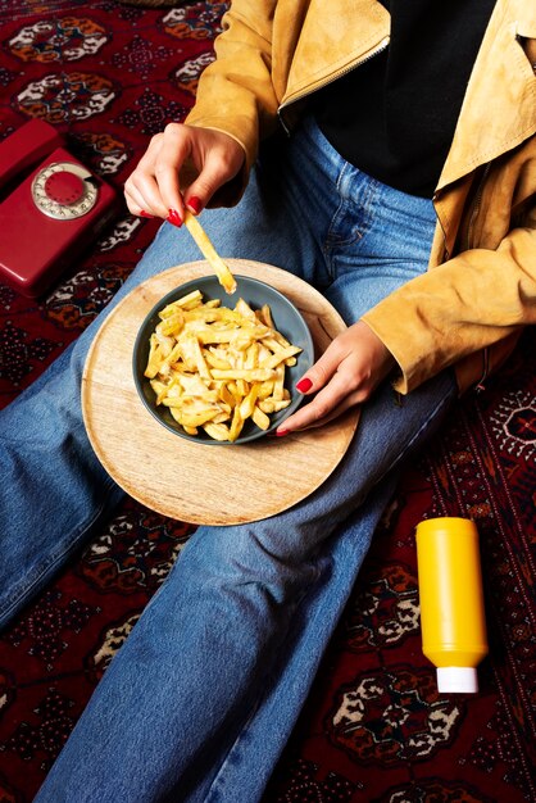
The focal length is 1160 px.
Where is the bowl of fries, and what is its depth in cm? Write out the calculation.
Pixel: (222, 361)
Edge pixels: (136, 386), (309, 334)
Size in pixels = √((309 − 136)² + (386 − 334)²) = 181 px
Physical size ≈ 17.0 cm
Depth = focal length × physical size ÷ size in pixels = 1160 × 17.0 ÷ 181 = 109.0 cm
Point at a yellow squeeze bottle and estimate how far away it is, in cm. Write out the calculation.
Pixel: (452, 600)
Edge pixels: (444, 517), (459, 692)
Size in pixels = √((459 − 444)² + (692 − 517)²) = 176 px
Physical size ≈ 19.0 cm
Depth = focal length × physical size ÷ size in pixels = 1160 × 19.0 ÷ 176 = 125.2 cm
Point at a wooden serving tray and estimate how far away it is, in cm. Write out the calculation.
Pixel: (185, 459)
Edge pixels: (87, 357), (318, 485)
Size in pixels = √((318 − 87)² + (485 − 357)²) = 264 px
Physical size ≈ 25.3 cm
Depth = focal length × physical size ÷ size in pixels = 1160 × 25.3 ÷ 264 = 111.2 cm
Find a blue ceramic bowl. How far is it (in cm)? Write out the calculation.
Pixel: (255, 302)
Edge pixels: (137, 391), (303, 317)
Size in pixels = √((303 − 137)² + (391 − 317)²) = 182 px
Physical size ≈ 17.5 cm
Depth = focal length × physical size ÷ size in pixels = 1160 × 17.5 ÷ 182 = 111.5 cm
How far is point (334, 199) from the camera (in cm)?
120.0
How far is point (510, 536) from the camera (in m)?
1.373
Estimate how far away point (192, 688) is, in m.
1.115
